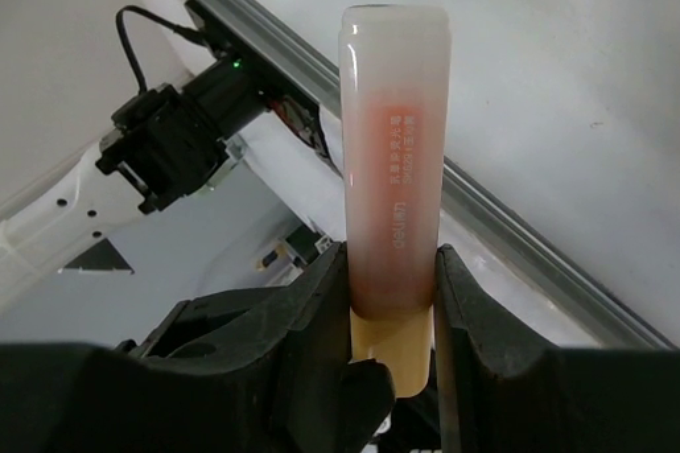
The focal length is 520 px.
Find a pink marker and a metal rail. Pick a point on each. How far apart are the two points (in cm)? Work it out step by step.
Pink marker: pixel (394, 45), depth ≈ 10.6 cm
Metal rail: pixel (581, 296), depth ≈ 30.6 cm
Gap across the image ≈ 14.0 cm
Depth gap = 30.6 - 10.6 = 20.0 cm
Total distance = √(gap across the image² + depth gap²) = √(14.0² + 20.0²) = 24.4 cm
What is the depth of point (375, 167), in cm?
11.8
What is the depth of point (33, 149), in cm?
69.7
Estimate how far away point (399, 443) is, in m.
1.03
